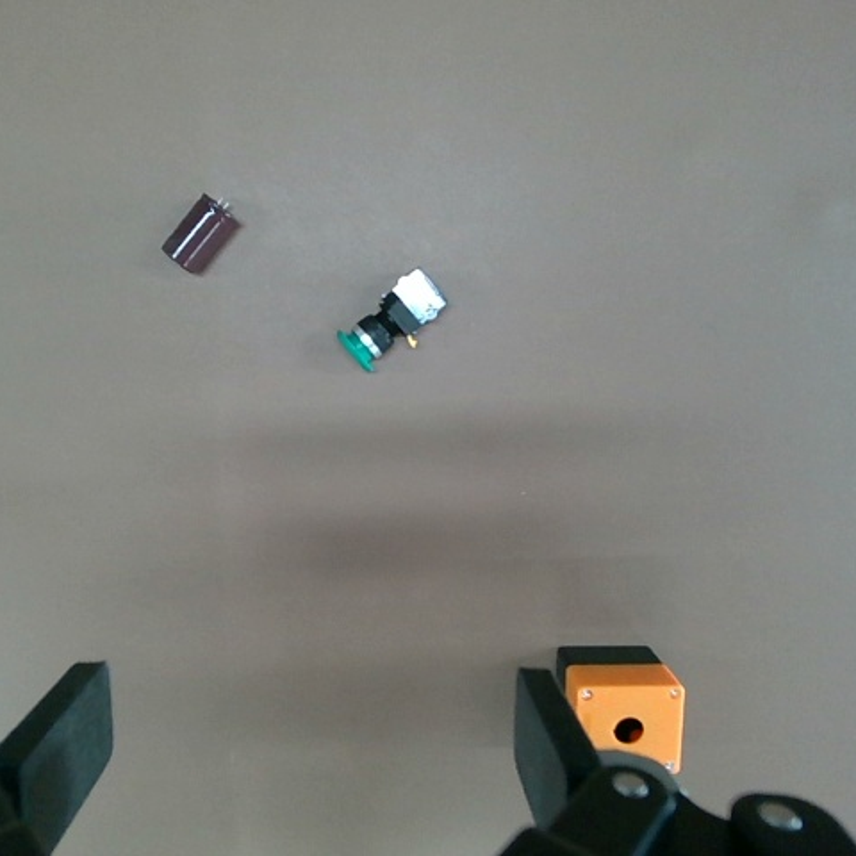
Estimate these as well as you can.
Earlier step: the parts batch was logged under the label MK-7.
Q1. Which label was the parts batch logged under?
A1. The parts batch was logged under the label MK-7.

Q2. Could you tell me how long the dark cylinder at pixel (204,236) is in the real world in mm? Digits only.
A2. 53

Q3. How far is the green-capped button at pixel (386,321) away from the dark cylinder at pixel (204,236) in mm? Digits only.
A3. 144

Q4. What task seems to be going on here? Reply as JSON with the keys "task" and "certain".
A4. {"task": "picking up or sorting small parts on a flat surface", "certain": false}

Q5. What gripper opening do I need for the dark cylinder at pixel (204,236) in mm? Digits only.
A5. 33

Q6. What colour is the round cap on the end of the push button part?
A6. Green

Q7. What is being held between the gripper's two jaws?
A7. Nothing is being held between the jaws.

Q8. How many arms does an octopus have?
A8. Eight arms

